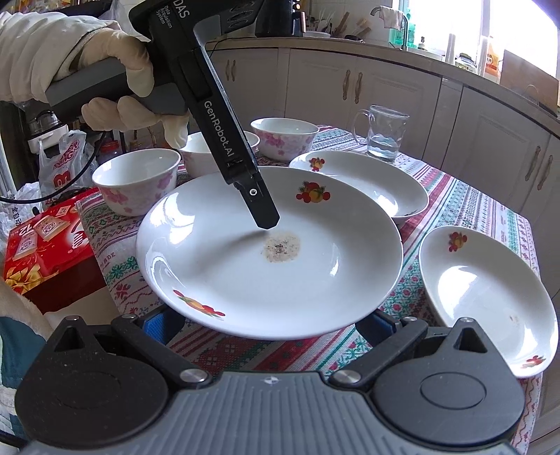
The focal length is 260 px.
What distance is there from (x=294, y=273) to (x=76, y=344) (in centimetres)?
12.8

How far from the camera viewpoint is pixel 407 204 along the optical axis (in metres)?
0.296

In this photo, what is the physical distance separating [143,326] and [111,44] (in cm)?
18.8

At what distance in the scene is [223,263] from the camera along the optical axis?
167 mm

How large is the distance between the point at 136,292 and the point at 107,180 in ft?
0.550

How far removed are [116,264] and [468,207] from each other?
1.633ft

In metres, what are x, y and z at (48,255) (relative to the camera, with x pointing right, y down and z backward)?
(-0.440, 0.029, -0.374)

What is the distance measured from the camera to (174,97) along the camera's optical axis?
153mm

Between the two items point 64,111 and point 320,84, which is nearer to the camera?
point 64,111

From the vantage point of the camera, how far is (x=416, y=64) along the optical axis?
26.74 inches

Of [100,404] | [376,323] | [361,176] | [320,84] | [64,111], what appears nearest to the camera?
[100,404]

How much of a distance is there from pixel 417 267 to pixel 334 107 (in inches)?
41.42

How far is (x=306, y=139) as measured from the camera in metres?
0.369

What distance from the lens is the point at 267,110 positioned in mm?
1334

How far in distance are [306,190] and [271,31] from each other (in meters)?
1.363

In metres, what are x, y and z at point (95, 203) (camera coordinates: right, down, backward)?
(-0.238, -0.050, -0.291)

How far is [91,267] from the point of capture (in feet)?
1.259

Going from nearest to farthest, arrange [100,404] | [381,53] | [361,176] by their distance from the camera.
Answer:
[100,404]
[361,176]
[381,53]

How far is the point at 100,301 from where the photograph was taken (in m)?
0.245

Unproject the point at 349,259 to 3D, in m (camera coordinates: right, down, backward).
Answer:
(0.052, 0.013, -0.169)

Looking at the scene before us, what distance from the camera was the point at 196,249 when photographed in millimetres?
168

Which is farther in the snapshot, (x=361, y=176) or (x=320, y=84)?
(x=320, y=84)

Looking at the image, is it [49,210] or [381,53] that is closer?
[49,210]
